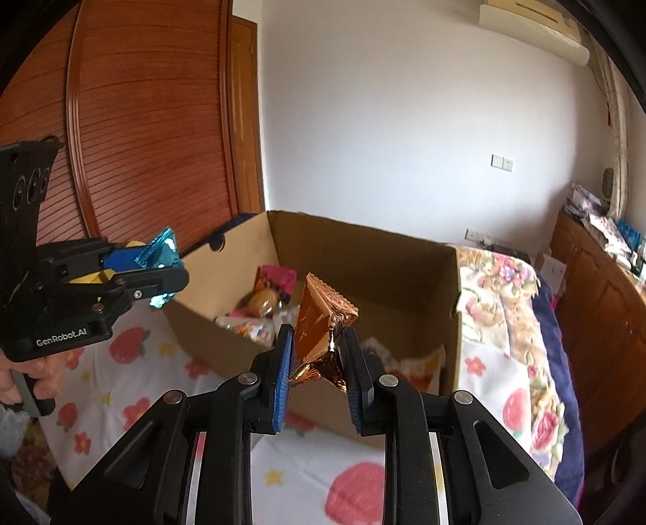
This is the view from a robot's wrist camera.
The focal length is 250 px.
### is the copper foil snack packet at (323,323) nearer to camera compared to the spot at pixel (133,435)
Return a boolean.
false

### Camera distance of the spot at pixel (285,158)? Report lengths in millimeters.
2012 mm

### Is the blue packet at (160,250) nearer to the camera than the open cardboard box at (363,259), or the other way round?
the blue packet

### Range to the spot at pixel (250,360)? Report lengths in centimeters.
19.3 cm

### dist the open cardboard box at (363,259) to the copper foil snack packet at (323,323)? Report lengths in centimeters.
26.8 cm

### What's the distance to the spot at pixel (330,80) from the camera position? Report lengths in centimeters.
149.0 cm

